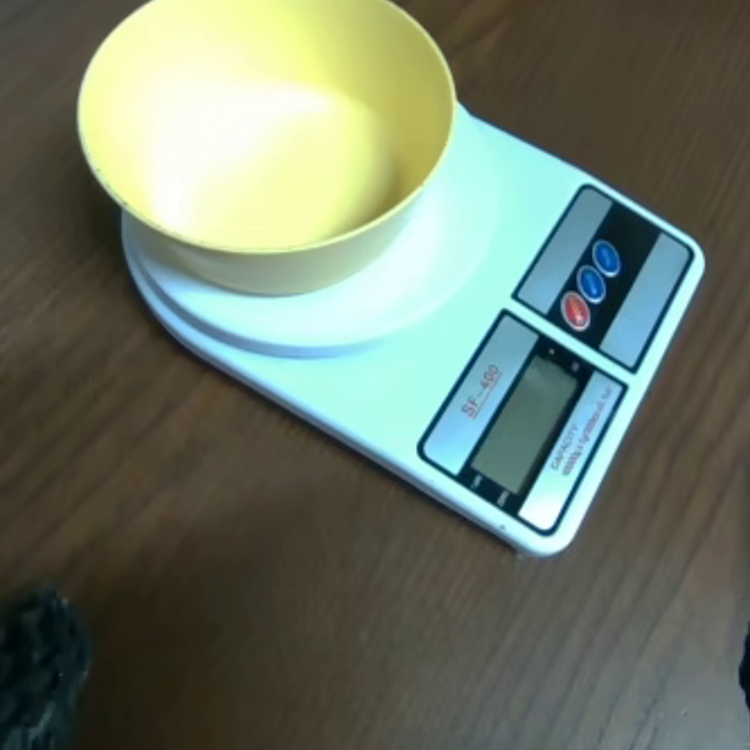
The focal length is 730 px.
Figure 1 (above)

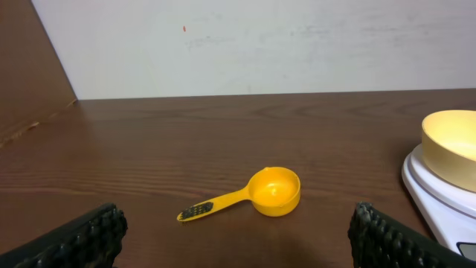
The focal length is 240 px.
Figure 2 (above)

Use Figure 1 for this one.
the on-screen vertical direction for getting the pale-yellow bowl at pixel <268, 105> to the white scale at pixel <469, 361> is down
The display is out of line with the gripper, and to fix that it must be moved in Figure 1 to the left.
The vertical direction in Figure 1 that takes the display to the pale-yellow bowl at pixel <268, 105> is up.
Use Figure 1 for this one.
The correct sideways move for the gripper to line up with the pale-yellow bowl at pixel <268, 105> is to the left.
